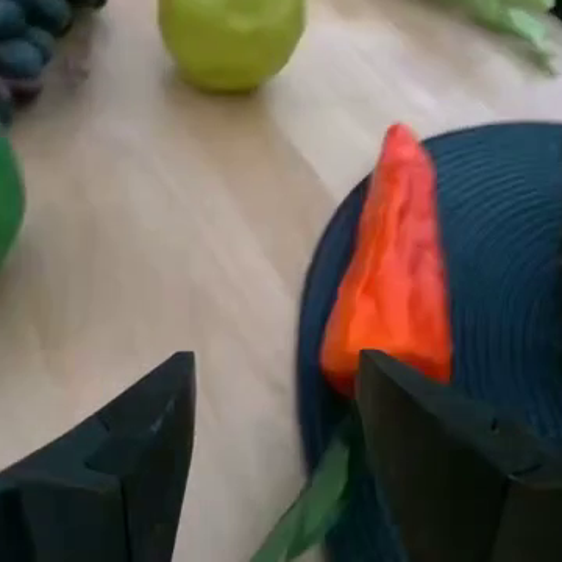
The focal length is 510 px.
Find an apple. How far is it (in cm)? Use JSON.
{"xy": [230, 38], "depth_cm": 23.5}
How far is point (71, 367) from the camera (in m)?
0.166
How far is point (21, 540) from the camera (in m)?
0.036
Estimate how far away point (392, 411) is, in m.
0.087
